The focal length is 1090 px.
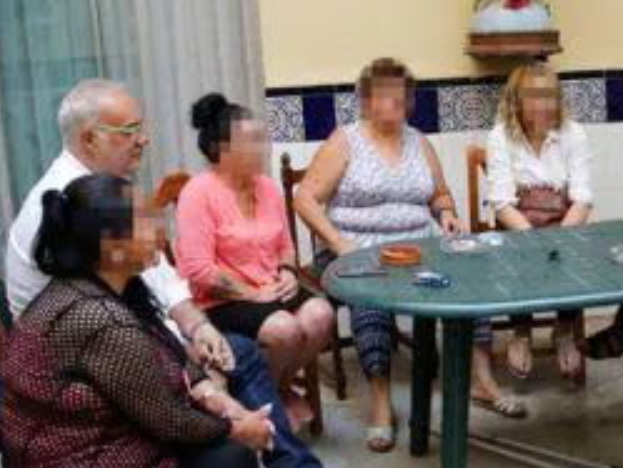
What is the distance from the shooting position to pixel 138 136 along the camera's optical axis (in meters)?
2.68

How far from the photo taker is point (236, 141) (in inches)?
121

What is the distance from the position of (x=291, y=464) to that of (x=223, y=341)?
0.36 meters

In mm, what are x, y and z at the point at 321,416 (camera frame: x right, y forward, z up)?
(36, 3385, -553)

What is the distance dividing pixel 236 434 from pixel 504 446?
114cm

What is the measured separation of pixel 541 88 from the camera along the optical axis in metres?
3.37

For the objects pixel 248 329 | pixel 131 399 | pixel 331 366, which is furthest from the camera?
pixel 331 366

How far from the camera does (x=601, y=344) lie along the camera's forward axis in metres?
3.52

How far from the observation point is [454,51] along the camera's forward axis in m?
4.08

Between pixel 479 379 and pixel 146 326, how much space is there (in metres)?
1.61

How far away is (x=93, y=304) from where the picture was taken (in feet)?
6.39

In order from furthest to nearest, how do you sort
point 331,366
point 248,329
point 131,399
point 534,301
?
point 331,366 → point 248,329 → point 534,301 → point 131,399

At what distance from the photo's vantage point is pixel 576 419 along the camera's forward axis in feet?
10.8

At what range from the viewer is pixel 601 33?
4.05 metres

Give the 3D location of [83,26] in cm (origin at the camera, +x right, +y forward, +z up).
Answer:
(-87, 437, 81)

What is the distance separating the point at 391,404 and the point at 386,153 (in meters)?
0.79

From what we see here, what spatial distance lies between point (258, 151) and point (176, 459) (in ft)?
4.08

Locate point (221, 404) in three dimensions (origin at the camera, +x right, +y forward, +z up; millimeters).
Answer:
(-176, 2289, -343)

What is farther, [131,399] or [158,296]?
[158,296]

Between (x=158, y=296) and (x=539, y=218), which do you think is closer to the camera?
(x=158, y=296)

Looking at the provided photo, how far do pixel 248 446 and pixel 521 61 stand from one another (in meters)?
2.27

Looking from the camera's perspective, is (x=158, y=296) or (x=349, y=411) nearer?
(x=158, y=296)

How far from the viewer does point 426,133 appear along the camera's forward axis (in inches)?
162
